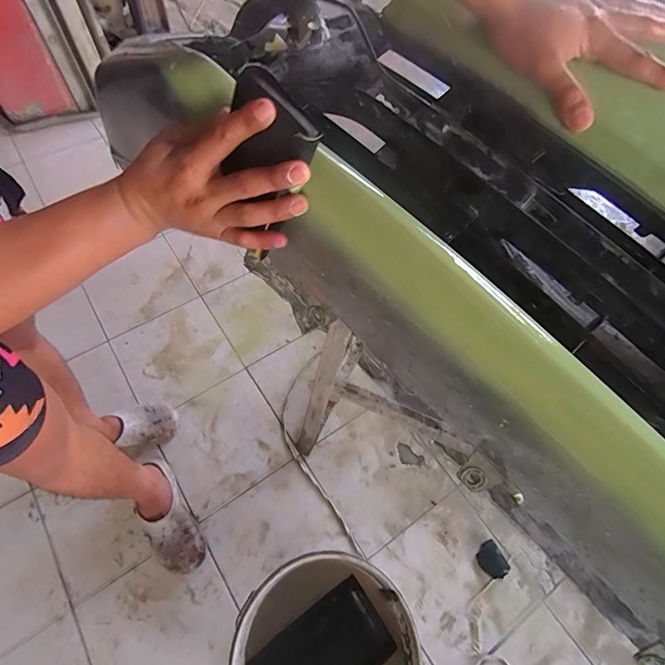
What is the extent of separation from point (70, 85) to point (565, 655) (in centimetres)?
249.6

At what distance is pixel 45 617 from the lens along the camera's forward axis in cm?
90.8

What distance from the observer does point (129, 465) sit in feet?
2.74

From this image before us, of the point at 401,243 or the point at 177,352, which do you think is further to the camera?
the point at 177,352

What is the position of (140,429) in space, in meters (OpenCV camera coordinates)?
(-0.498, 0.253, 1.039)

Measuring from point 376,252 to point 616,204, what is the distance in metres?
0.21

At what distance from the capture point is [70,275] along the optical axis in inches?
13.36

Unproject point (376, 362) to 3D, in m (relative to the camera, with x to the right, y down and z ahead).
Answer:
(0.136, 0.092, 1.247)

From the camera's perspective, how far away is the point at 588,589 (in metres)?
1.00

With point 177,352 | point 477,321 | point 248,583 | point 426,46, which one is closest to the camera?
point 477,321

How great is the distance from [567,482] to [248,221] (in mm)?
325

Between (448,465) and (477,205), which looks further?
(448,465)

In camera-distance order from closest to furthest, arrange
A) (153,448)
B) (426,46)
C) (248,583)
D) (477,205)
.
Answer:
(477,205) < (426,46) < (248,583) < (153,448)

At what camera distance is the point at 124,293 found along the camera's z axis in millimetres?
1315

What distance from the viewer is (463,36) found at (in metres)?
0.36

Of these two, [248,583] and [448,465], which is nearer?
[248,583]

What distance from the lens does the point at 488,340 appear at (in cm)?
27.1

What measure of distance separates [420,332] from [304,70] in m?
0.27

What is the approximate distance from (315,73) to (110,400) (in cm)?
108.1

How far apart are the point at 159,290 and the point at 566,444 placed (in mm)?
1295

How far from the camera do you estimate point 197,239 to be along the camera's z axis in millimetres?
1415

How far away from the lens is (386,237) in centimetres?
28.5

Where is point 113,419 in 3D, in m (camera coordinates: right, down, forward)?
(-0.558, 0.220, 1.019)
